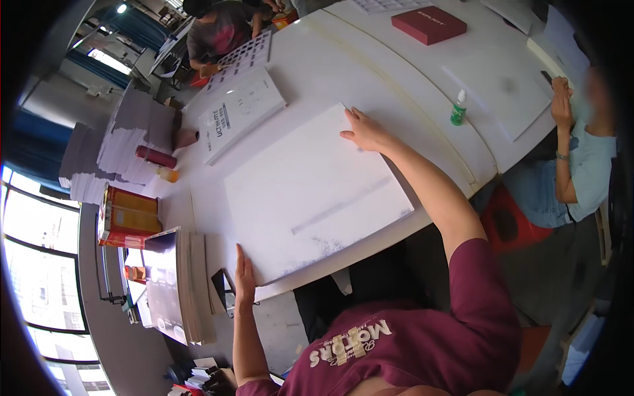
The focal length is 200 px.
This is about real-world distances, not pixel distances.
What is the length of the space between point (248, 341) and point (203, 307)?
1.089ft

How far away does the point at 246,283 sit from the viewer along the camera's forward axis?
0.45 m

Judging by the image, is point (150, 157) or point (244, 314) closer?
point (244, 314)

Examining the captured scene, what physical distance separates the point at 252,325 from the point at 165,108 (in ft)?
4.34

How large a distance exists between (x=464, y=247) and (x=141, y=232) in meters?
1.16

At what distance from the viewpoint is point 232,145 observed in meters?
0.72

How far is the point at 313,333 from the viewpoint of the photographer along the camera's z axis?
513 millimetres

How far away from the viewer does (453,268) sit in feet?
0.77

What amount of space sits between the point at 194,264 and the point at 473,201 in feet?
4.28

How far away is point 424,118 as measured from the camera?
493 mm

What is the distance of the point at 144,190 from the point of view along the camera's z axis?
1.04m

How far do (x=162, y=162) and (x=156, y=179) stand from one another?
262 millimetres

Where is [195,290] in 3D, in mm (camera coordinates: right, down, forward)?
(-430, 312, 596)

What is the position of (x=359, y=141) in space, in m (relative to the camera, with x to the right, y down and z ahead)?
(0.098, -0.136, 0.422)

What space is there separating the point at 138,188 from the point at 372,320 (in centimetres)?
155.8

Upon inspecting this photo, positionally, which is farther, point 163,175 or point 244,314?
point 163,175

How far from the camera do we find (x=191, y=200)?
784 millimetres

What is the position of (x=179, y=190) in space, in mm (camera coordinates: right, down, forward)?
(-653, -64, 831)

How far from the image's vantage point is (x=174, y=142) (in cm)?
95.7

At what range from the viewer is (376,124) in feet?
1.40
